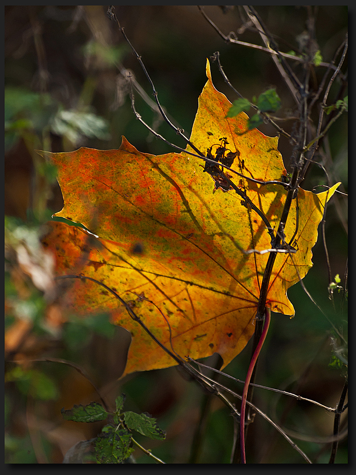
Find the real distance, not the image one, between the blurred green leaf seen at [79, 126] and the maple leaf seen at [181, 235].
A: 0.125 meters B: 0.196 meters C: 0.309 meters D: 0.079 meters
Answer: A
Find the real distance, not the image one, between the leafy plant sprig seen at [117, 430] and point [40, 61].
A: 0.675 meters B: 0.428 meters C: 0.172 meters D: 0.271 meters
Answer: D
Find the real distance, not the image one, between point [248, 166] and point [69, 372].
A: 0.084 meters B: 0.332 meters C: 0.658 meters D: 0.167 meters
Answer: D
At what distance from the camera does the blurred green leaf seen at [79, 126] appear?
A: 0.345 meters B: 1.479 meters C: 0.715 meters
Answer: A
What's the range from the camera to the maple leaf seen at [181, 235]?
A: 0.274 meters B: 1.204 meters C: 0.735 meters D: 0.449 meters
Answer: A
